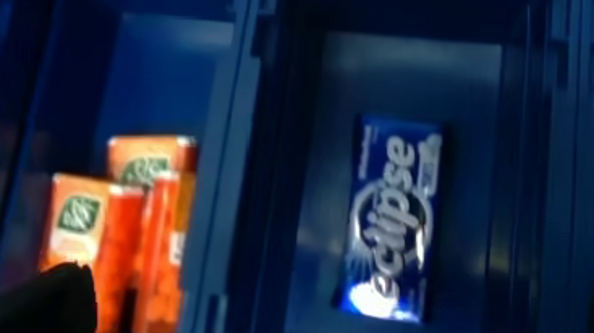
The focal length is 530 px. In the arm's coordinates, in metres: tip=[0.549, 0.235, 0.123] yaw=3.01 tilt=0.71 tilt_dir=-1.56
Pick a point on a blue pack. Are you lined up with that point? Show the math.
Blue pack: at (390, 214)
Where the gripper would land if lowered straight down: (382, 244)
Error right in the picture ≈ 0.004 m
Error up in the picture ≈ 0.012 m
Picture right, in the arm's axes = (cos(yaw), sin(yaw)) = (cos(3.01), sin(3.01)) = (-0.991, 0.131)
Picture up, in the arm's axes = (-sin(yaw), cos(yaw)) = (-0.131, -0.991)
Move = error right * picture right + error up * picture up = 0.004 * (-0.991, 0.131) + 0.012 * (-0.131, -0.991) = (-0.006, -0.011) m
Goal = tip + move = (0.549, 0.235) + (-0.006, -0.011) = (0.543, 0.224) m
Distance to move = sqrt((-0.006)^2 + (-0.011)^2) = 0.013 m
Lined up (within 0.02 m)? 0.013 < 0.02, so yes
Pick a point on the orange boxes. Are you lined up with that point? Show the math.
Orange boxes: at (123, 235)
Where the gripper would land if lowered straight down: (382, 244)
Error right in the picture ≈ -0.100 m
Error up in the picture ≈ 0.001 m
Picture right, in the arm's axes = (cos(yaw), sin(yaw)) = (cos(3.01), sin(3.01)) = (-0.991, 0.131)
Picture up, in the arm's axes = (-sin(yaw), cos(yaw)) = (-0.131, -0.991)
Move = error right * picture right + error up * picture up = -0.100 * (-0.991, 0.131) + 0.001 * (-0.131, -0.991) = (0.099, -0.014) m
Goal = tip + move = (0.549, 0.235) + (0.099, -0.014) = (0.648, 0.221) m
Distance to move = sqrt(0.099^2 + (-0.014)^2) = 0.100 m
Lined up (within 0.02 m)? 0.100 >= 0.02, so no
